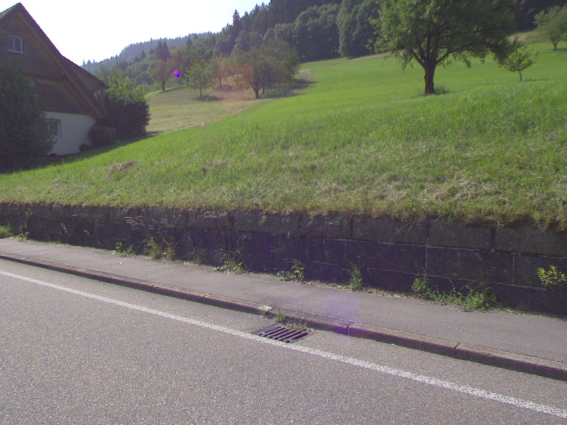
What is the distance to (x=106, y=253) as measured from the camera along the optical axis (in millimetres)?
9740

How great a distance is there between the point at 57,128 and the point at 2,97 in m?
6.48

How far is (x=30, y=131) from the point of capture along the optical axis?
95.0 feet

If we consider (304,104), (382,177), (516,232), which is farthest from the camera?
(304,104)

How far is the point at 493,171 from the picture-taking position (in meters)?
6.39

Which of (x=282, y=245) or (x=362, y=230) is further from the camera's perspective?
(x=282, y=245)

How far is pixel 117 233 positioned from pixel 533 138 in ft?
24.0

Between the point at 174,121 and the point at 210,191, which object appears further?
the point at 174,121

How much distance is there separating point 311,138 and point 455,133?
2.64m

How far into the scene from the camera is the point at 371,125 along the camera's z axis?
30.7ft

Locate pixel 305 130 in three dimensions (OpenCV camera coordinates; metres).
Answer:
(0.40, -1.52, 9.50)

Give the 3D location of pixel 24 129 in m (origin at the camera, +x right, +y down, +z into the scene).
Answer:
(-15.68, -4.87, 28.58)

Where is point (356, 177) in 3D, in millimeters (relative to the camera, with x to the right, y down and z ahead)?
(1026, -490, 7302)

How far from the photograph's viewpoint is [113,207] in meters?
10.0

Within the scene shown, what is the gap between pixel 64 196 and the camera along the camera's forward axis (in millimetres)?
11615

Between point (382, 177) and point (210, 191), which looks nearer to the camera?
point (382, 177)

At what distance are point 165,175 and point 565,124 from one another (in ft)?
23.1

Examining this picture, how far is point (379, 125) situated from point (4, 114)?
29.7 meters

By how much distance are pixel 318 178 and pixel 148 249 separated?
3.56 meters

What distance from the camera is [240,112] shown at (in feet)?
205

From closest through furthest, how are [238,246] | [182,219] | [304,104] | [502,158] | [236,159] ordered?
[502,158], [238,246], [182,219], [236,159], [304,104]

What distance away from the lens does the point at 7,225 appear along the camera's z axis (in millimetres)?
12746

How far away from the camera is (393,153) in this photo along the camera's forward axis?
25.1 feet
